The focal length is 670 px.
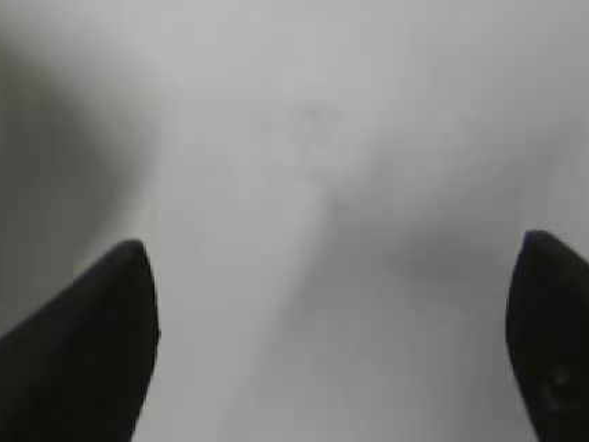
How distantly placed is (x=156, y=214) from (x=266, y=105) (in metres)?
0.069

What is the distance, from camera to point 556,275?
10.0 centimetres

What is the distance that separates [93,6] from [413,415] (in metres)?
0.227

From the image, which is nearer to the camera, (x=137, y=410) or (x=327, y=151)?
(x=137, y=410)

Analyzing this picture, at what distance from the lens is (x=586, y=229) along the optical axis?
28.8 cm

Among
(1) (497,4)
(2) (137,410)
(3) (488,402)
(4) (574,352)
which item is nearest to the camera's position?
(4) (574,352)

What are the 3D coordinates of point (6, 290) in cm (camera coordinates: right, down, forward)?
(-12.7, 3.0, 31.7)

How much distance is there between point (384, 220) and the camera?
0.965 feet

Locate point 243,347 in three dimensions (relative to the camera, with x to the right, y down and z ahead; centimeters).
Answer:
(-2.3, 5.6, 31.5)

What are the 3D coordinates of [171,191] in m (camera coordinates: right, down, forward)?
(-0.053, -0.013, 0.299)

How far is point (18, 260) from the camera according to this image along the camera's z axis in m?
0.313

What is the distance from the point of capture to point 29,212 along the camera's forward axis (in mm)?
307

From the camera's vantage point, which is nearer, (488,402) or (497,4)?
(497,4)

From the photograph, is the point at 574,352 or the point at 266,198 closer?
the point at 574,352

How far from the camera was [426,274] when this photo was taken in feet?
0.979

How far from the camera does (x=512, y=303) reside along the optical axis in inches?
4.69

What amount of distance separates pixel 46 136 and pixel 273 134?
98 mm

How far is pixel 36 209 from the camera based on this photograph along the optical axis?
12.06 inches

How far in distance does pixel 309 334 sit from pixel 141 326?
0.199 metres

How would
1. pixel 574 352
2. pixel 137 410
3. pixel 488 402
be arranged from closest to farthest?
pixel 574 352 → pixel 137 410 → pixel 488 402

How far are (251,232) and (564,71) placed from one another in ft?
0.493

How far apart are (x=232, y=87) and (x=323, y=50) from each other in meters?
0.042

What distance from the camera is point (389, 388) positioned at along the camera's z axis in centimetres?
31.3
